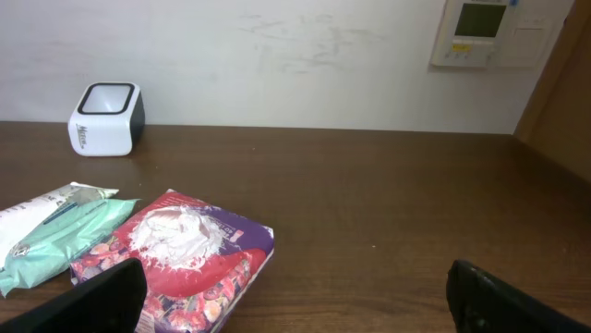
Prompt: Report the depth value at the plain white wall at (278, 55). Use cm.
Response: 57.0

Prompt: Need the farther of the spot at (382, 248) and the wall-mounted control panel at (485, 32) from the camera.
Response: wall-mounted control panel at (485, 32)

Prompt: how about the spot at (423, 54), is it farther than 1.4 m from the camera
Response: no

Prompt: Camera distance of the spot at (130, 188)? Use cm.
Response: 41.7

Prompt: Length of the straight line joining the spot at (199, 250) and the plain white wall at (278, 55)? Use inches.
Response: 17.0

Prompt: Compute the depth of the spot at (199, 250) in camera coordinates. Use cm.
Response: 24.1

